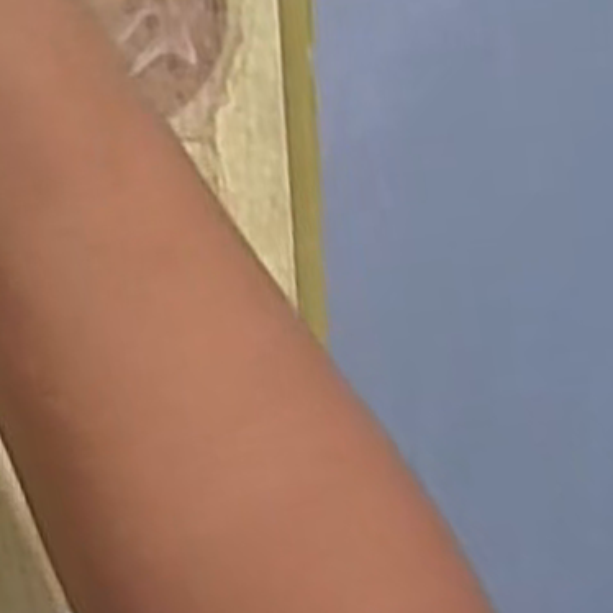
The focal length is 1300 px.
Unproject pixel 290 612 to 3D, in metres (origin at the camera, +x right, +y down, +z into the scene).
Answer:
(-0.003, 0.066, 0.278)

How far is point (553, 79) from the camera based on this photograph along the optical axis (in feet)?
2.45

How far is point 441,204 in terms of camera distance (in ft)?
2.38

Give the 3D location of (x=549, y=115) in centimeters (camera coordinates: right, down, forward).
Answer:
(14.3, -11.1, 76.3)

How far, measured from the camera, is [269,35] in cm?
43.0

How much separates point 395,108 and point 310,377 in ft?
1.34

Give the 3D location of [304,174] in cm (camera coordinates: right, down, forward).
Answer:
(-0.1, -4.6, 46.0)

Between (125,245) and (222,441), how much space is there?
0.150ft

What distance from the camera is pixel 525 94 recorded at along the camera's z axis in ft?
2.40

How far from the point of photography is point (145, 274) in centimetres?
25.7

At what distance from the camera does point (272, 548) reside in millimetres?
275

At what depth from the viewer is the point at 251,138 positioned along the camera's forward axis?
0.44 metres

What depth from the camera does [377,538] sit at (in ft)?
0.97

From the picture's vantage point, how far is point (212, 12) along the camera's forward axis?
0.41m
